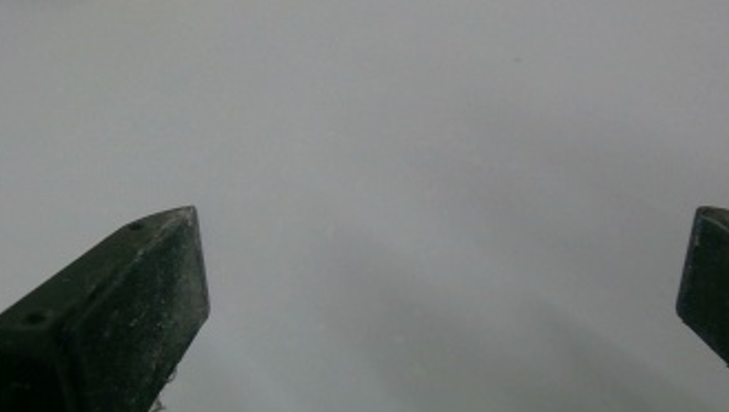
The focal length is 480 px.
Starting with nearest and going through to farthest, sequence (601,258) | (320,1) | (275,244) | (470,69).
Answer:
(601,258) → (275,244) → (470,69) → (320,1)

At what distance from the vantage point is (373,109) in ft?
0.560

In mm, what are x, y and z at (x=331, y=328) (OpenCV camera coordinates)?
(-9, 33, 132)

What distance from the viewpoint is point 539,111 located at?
156 mm

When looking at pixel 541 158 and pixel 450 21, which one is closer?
pixel 541 158

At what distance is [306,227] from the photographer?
15.0cm

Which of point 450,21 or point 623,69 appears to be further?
point 450,21

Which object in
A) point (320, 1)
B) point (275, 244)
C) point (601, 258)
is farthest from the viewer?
point (320, 1)

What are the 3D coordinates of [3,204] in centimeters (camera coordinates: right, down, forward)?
(-12.8, -0.1, 18.1)

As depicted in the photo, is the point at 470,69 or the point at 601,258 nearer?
the point at 601,258

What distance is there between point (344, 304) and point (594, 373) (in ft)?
0.217

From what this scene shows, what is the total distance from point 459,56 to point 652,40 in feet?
0.225

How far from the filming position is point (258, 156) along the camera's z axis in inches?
6.68

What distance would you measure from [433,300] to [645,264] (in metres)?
0.058

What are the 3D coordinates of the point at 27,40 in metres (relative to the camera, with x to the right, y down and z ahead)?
(-0.157, -0.077, 0.235)

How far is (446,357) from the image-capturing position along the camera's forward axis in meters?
0.122

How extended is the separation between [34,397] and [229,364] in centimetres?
7.5

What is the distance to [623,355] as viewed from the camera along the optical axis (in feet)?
0.371

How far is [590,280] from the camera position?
0.124 metres

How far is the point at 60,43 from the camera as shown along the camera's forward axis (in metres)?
0.229

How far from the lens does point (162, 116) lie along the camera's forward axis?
0.622 ft

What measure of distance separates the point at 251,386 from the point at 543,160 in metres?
0.106

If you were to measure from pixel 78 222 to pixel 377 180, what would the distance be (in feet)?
0.336
